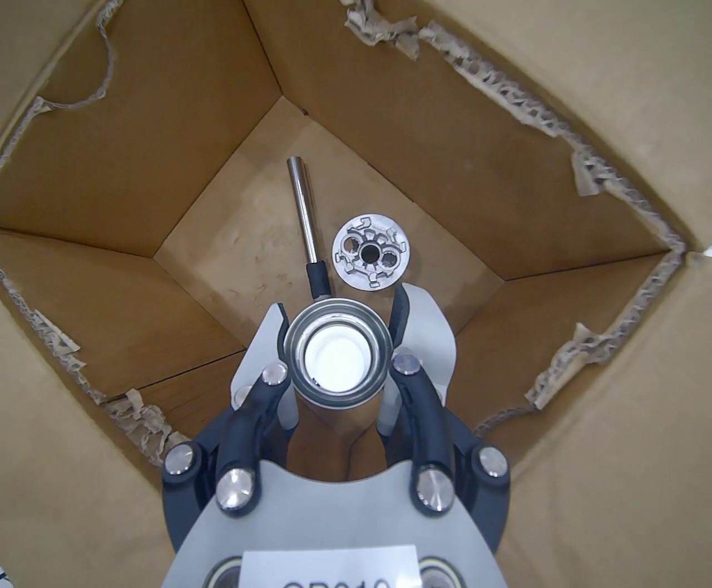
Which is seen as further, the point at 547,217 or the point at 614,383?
the point at 547,217

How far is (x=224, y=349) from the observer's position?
0.250m

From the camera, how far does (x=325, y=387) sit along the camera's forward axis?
0.334ft

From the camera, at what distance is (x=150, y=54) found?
0.489ft

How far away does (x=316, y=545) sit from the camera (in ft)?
0.180

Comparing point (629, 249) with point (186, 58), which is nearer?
point (629, 249)

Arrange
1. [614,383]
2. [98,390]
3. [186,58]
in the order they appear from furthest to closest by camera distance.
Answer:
[186,58] > [98,390] > [614,383]

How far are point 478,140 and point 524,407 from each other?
13.5 centimetres

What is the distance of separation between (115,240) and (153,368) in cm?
13.5

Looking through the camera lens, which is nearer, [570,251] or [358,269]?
[570,251]

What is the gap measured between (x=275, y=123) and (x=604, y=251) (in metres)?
0.292

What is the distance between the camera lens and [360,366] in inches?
3.93

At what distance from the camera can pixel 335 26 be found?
134mm

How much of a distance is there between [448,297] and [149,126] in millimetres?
278

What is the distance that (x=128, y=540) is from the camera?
12.2 cm

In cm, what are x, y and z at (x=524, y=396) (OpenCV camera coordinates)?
(8.7, 4.6, 12.6)

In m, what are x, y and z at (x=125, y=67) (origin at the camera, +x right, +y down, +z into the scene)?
(-0.128, -0.139, 0.144)

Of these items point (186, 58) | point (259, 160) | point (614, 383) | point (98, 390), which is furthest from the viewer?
point (259, 160)

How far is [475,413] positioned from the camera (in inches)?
5.99

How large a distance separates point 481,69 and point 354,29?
67 mm

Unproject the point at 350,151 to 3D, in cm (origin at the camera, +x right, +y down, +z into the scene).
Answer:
(0.7, -14.7, 26.2)

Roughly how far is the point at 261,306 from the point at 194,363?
8.5cm

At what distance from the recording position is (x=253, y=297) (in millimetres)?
276
